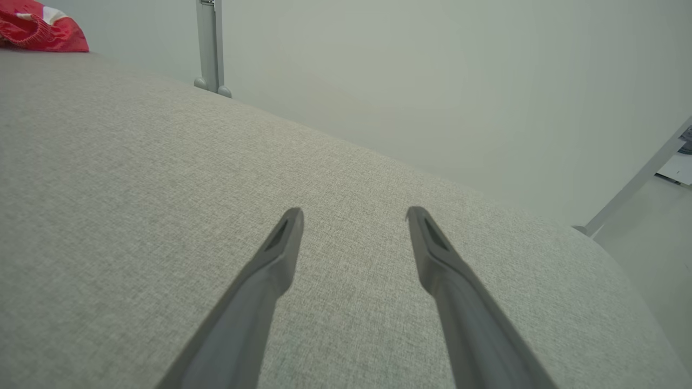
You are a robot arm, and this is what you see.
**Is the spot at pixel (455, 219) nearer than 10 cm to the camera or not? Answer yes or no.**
no

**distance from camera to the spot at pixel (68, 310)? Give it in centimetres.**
about 11.3 cm

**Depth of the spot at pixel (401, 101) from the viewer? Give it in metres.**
about 0.543 m

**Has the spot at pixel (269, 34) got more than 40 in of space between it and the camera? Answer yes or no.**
no

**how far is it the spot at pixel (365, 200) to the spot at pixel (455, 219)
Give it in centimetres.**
about 8.3 cm

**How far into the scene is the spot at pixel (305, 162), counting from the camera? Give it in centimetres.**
about 25.0 cm

